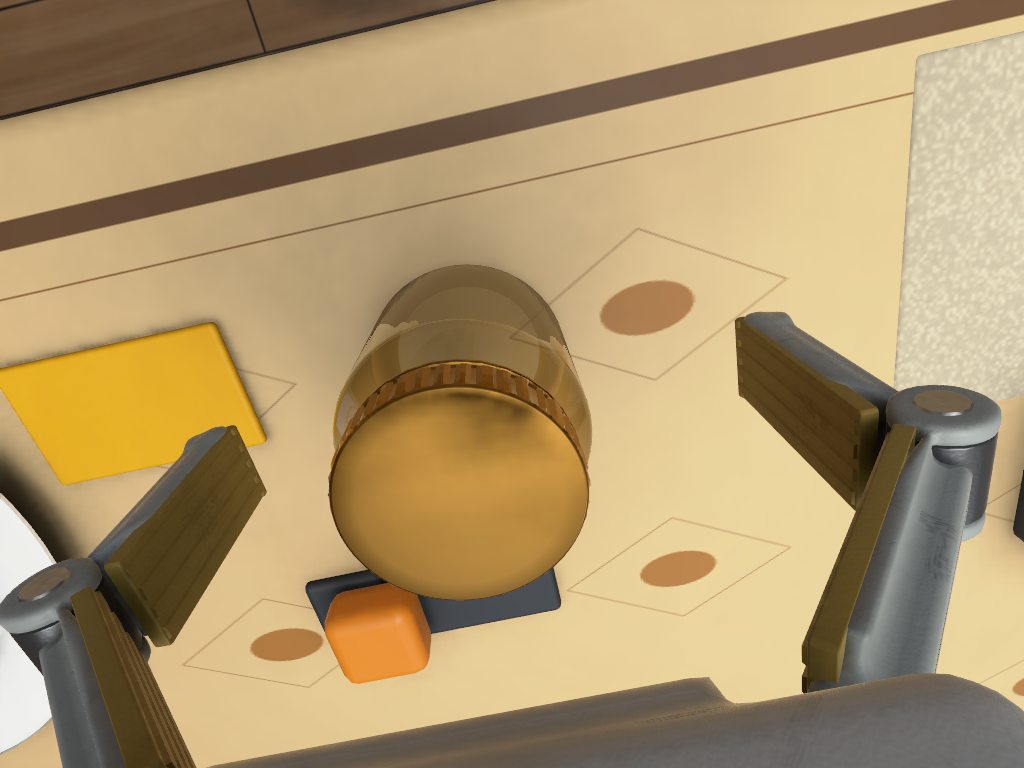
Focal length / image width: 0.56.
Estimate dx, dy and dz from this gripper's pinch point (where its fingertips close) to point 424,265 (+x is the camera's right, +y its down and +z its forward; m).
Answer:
(-0.030, -0.056, 0.071)

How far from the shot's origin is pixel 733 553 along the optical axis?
1.030 feet

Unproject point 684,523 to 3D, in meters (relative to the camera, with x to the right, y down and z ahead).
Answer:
(0.089, 0.072, 0.304)

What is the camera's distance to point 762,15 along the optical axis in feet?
0.695

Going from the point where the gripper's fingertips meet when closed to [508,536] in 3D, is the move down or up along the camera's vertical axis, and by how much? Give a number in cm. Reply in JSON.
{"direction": "down", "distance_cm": 3.6}

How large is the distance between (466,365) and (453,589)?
0.222 ft

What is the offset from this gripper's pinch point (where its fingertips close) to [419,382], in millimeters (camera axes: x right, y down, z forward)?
(-17, -7, -23)

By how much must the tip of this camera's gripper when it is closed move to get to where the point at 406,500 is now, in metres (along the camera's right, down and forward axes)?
(-0.022, 0.025, -0.013)

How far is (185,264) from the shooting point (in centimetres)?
23.9

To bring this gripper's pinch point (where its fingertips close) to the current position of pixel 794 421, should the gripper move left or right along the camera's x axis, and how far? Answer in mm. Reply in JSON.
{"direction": "right", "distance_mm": 73}

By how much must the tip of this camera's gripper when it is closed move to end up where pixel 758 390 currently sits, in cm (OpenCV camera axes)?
(7.2, -0.5, -1.6)

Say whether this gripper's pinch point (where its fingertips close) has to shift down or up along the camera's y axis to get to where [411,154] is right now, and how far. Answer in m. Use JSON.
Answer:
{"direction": "up", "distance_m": 0.095}

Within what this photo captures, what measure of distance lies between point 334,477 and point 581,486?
0.217ft

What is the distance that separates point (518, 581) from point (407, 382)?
6.9 cm

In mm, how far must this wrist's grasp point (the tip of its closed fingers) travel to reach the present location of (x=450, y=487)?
27

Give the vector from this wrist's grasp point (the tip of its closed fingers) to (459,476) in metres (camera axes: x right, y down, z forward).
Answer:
(-0.007, 0.018, -0.015)

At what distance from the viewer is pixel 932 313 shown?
0.857 feet

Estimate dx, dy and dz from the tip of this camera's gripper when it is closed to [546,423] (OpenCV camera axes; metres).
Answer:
(0.016, 0.003, -0.021)

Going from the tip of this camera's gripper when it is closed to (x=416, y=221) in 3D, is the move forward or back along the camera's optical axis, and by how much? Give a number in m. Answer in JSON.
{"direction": "forward", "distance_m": 0.064}

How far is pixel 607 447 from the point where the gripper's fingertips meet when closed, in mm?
125
